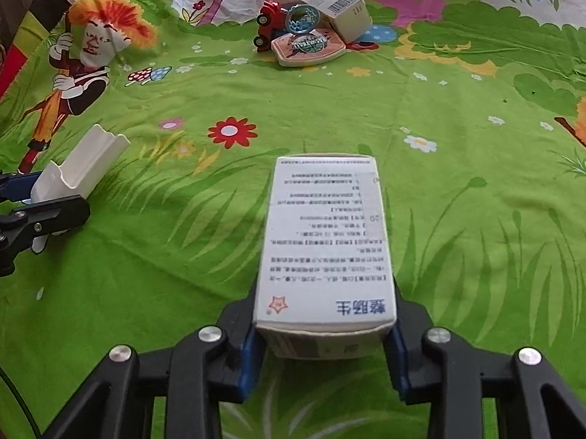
How wide do my fingers need to spread to hold the box at column 325, row 287?
Options: 83 millimeters | 38 millimeters
Answer: 38 millimeters
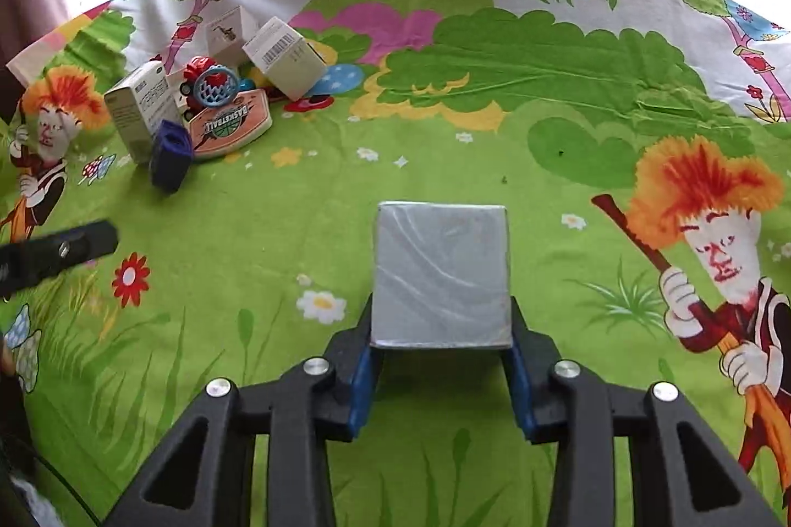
How wide do my fingers need to spread to hold the white plastic-wrapped box at column 439, row 257?
Options: 9 millimeters | 38 millimeters | 14 millimeters | 23 millimeters
Answer: 38 millimeters
